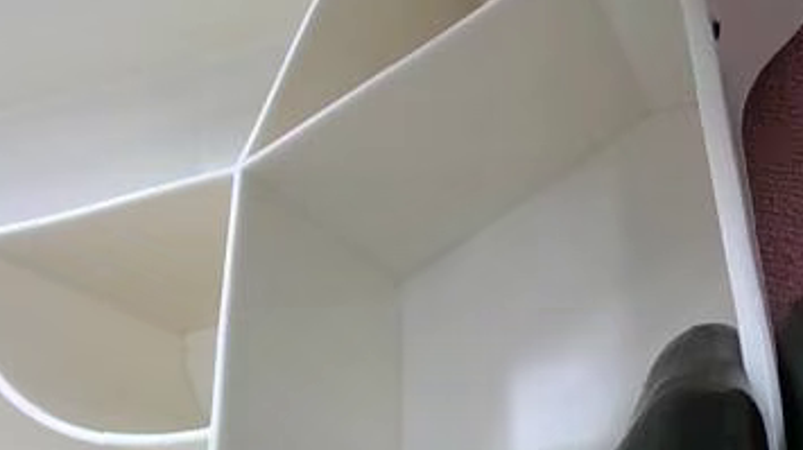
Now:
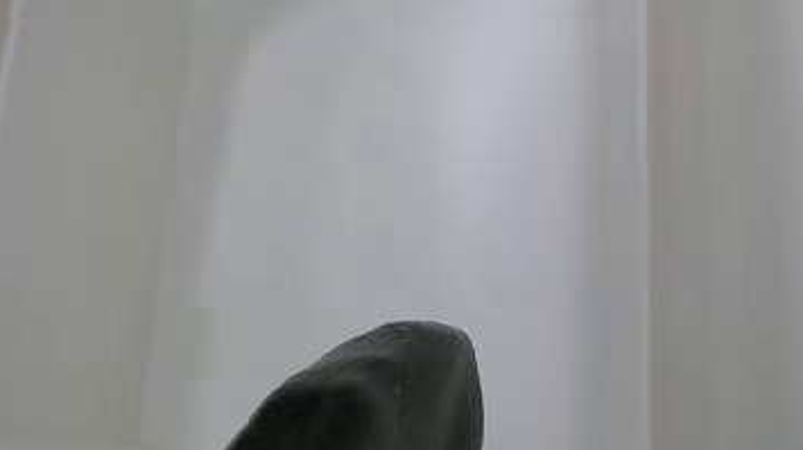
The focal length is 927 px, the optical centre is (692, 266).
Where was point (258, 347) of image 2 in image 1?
out of view
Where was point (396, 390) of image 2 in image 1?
on the gripper
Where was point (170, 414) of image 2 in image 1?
out of view
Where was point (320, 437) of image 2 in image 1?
on the gripper
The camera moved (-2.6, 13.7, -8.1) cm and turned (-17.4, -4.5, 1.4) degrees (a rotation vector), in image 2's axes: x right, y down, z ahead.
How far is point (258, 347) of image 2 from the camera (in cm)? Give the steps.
Match in image 1: out of view, so can't triangulate
Estimated depth ≈ 20.5 cm
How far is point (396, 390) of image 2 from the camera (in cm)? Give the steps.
Match in image 1: it moves with the camera, so can't triangulate
Estimated depth ≈ 8.1 cm
